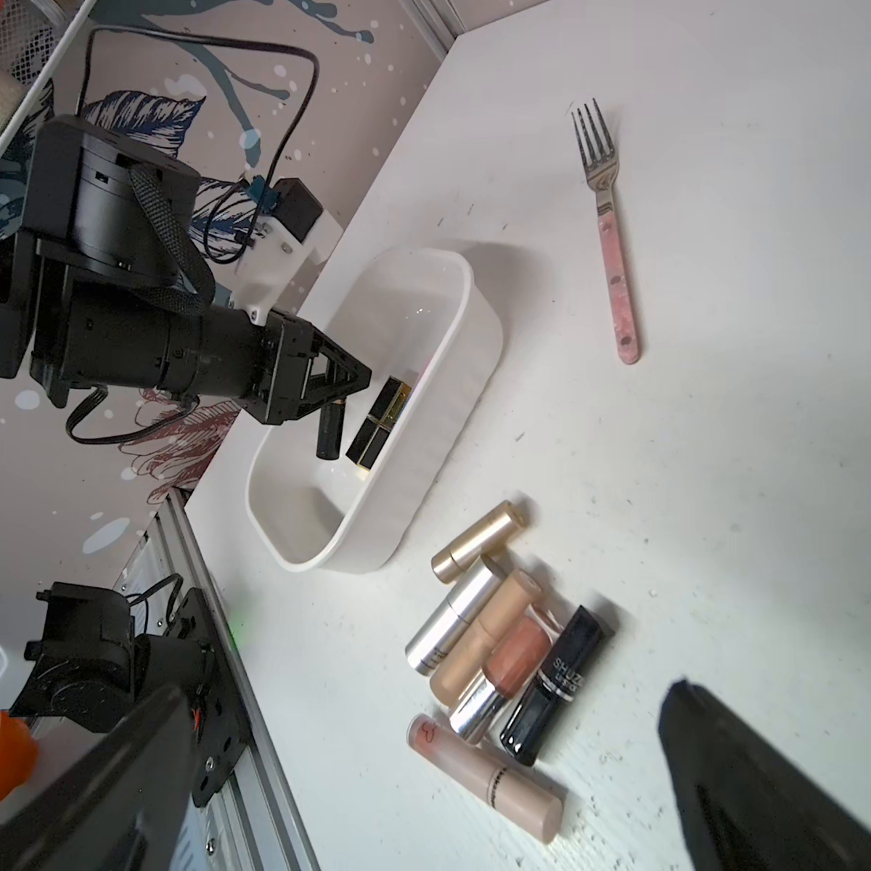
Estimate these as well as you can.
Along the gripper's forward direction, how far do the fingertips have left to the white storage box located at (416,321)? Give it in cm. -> 38.9
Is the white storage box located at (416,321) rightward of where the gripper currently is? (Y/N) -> N.
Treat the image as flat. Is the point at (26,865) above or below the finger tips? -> Below.
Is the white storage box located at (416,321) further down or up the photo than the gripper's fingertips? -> Up.
